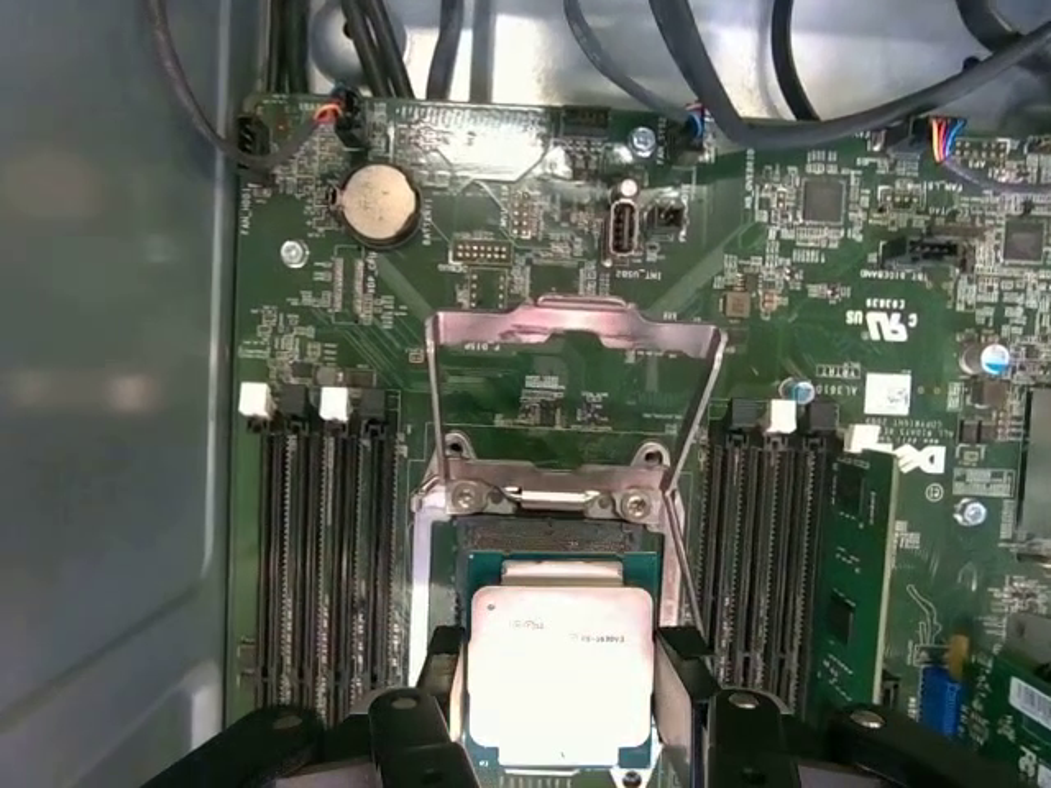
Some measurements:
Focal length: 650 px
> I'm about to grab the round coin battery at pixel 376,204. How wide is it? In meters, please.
0.022 m or so.
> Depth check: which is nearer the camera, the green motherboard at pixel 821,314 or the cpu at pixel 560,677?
the cpu
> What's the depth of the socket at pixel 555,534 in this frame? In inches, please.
It's about 6.4 in away.
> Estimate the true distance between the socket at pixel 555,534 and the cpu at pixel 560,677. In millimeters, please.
It's about 33 mm.
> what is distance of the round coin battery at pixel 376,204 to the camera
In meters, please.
About 0.175 m from the camera.
